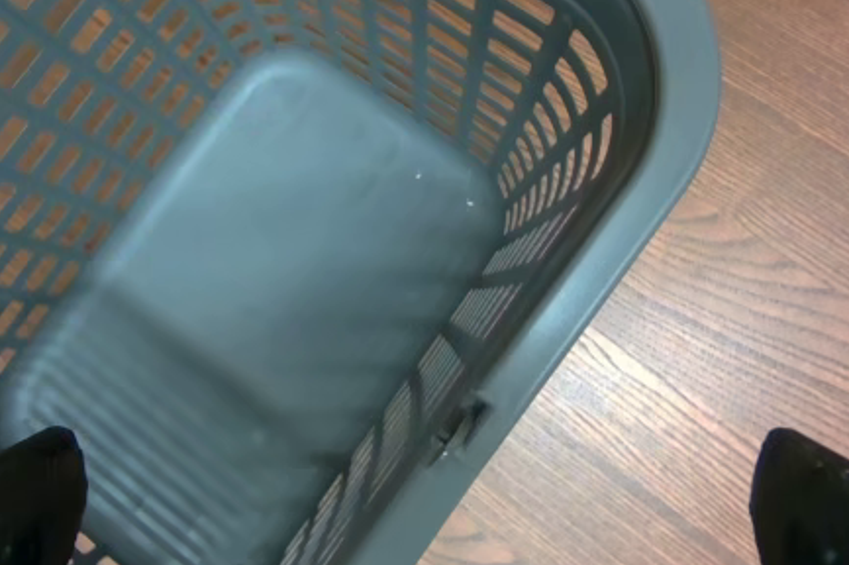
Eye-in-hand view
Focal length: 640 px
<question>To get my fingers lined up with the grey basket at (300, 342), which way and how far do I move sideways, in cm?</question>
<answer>Something like 7.5 centimeters left.</answer>
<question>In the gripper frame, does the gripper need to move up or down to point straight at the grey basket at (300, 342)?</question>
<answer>The gripper should go down.</answer>
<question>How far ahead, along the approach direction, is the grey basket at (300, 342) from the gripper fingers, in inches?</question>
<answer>Close to 11.9 inches.</answer>
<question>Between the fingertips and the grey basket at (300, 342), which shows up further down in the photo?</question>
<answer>The fingertips are further down in the photo.</answer>
